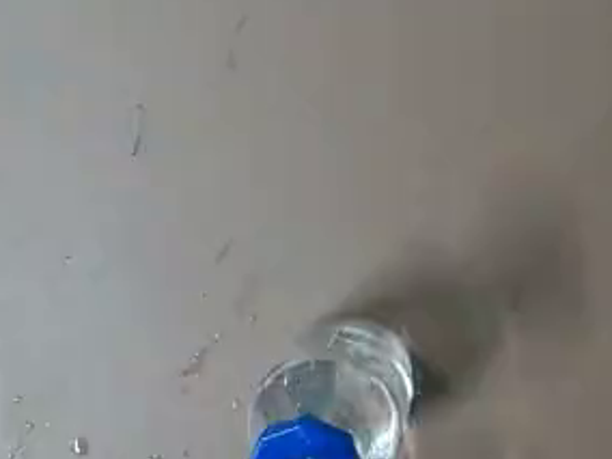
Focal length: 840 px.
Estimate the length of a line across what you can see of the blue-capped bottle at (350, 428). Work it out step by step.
Actual span ≈ 5.6 cm
Endpoints: (251, 412), (406, 438)
Apparent span = √((406 - 251)² + (438 - 412)²) = 157 px
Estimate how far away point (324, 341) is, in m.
0.326
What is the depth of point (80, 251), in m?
0.350
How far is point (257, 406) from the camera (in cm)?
28.1
